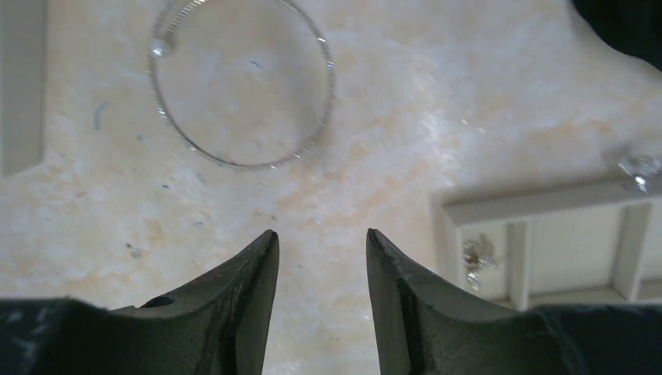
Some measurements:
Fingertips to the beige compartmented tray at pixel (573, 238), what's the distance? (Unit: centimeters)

about 19.3 cm

